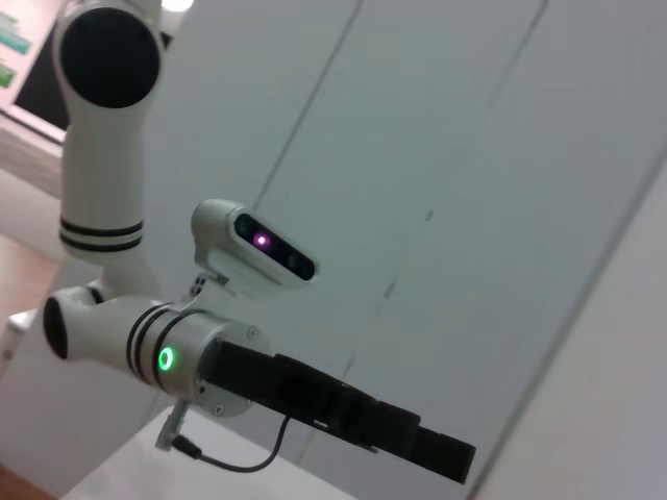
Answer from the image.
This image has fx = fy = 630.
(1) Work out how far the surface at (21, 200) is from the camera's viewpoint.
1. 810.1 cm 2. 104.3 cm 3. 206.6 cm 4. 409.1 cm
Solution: 4
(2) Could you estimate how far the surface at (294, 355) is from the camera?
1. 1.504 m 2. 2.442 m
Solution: 1
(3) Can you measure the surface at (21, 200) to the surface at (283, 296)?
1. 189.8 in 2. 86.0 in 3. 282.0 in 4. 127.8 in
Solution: 4
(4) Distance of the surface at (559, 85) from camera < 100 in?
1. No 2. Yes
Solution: 2
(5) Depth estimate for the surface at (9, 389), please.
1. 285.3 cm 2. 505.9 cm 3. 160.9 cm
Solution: 3
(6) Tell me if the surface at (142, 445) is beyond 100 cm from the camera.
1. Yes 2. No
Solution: 2
